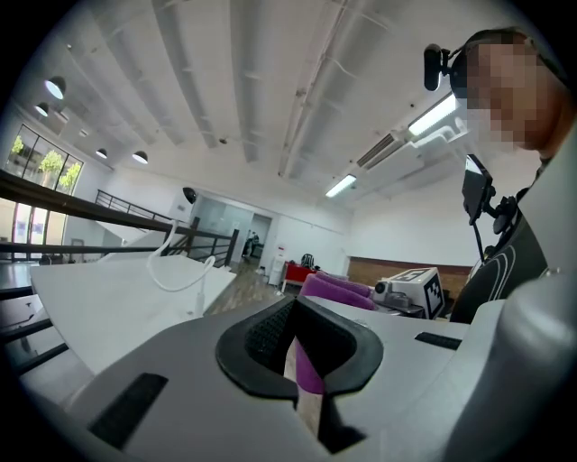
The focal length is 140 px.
From the viewpoint of this photo, the point at (x=207, y=130) is 3.4 meters away.
Seen from the camera, the point at (x=249, y=165) lies at a depth of 4.7 meters.
Checking the point at (x=332, y=252) against the point at (x=387, y=236), the one with less depth is the point at (x=387, y=236).
The z-distance from the camera to the point at (x=182, y=269) is 0.9 meters.
